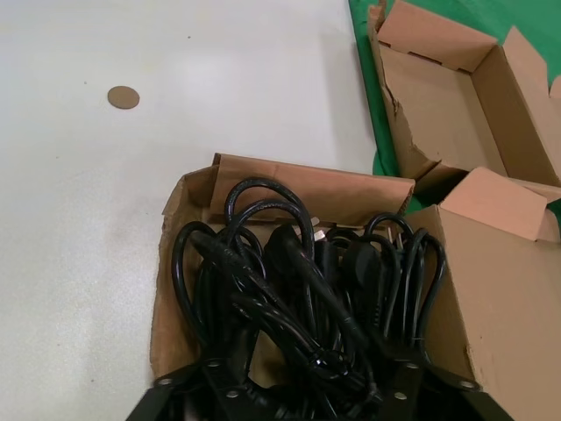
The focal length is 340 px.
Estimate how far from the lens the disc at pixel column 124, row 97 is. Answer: 302 millimeters
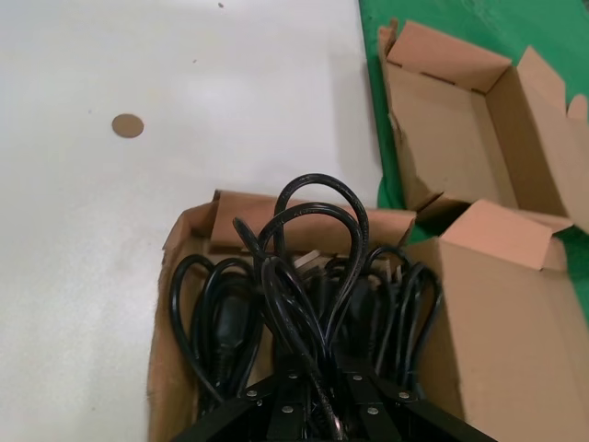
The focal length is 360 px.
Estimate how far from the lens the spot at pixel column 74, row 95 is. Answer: 314 millimeters
